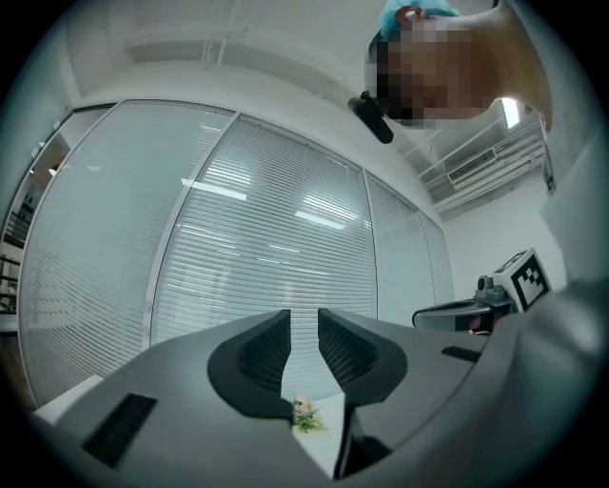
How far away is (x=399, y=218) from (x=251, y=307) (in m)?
1.421

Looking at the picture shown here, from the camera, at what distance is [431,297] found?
120.1cm

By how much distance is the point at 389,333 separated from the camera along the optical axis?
6.4 cm

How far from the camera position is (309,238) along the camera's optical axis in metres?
0.710

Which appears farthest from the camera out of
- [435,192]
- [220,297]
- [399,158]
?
[435,192]

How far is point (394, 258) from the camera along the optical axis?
997mm

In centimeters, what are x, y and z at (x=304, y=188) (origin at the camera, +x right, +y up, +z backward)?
(0.0, 31.6, -79.8)

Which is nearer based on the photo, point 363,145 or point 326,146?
point 326,146

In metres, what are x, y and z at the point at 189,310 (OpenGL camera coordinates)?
(-0.406, -0.238, -0.400)

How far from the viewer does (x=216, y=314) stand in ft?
1.439

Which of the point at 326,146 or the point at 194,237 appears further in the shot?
the point at 326,146

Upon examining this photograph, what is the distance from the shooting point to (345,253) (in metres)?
0.791

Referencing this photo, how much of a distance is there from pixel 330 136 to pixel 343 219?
836 millimetres

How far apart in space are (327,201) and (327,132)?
2.570 ft

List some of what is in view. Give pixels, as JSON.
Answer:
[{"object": "small sprig", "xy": [306, 415]}]

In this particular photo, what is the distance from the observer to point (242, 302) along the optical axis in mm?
493

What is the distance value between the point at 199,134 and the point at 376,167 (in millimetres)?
1550

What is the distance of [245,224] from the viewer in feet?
1.918
